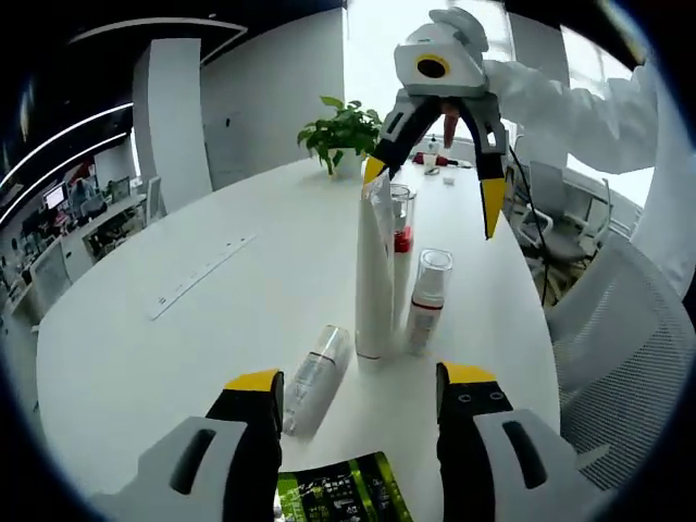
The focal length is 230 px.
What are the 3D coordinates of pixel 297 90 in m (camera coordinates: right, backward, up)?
(-0.646, -2.113, 2.008)

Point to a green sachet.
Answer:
[339, 495]

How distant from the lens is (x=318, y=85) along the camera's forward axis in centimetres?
202.8

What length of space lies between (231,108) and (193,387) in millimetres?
3577

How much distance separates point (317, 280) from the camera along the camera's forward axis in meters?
0.354

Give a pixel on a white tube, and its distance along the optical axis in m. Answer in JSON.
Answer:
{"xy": [373, 277], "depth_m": 0.142}

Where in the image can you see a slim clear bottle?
(312, 377)

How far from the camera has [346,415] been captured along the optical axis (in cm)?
18.0

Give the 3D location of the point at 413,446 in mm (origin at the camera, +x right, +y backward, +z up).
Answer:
(54, -149, -163)

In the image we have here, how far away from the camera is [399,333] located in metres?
0.261

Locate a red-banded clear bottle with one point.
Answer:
(400, 245)

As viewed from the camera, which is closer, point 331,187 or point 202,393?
point 202,393

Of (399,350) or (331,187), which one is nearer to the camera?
(399,350)

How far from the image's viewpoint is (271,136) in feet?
8.252

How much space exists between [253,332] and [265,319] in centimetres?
2.6

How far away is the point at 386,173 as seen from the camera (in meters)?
0.133

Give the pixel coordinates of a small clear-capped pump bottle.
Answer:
(425, 301)

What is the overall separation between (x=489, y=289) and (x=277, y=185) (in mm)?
860

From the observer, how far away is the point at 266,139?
8.377ft

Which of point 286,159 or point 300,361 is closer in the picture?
point 300,361

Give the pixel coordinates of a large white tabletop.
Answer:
[163, 359]

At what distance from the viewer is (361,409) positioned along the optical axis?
0.185 metres

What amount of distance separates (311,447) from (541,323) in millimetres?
332
